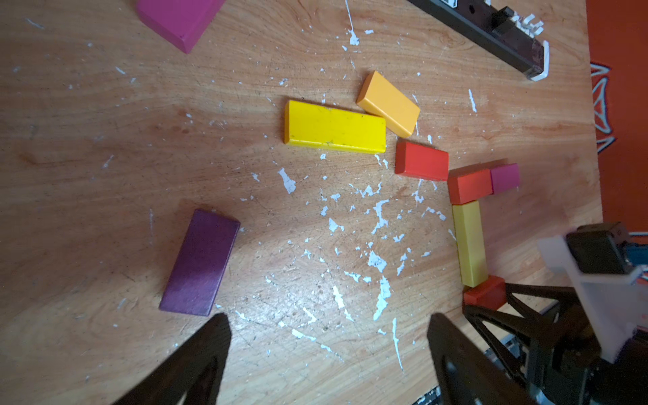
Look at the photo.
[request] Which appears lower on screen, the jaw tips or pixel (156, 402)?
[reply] Pixel (156, 402).
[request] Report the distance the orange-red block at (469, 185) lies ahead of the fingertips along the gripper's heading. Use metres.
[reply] 0.170 m.
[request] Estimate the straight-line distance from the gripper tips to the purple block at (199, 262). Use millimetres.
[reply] 93 mm.
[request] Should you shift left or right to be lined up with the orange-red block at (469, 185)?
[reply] Right.
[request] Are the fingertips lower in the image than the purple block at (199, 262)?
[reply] Yes.
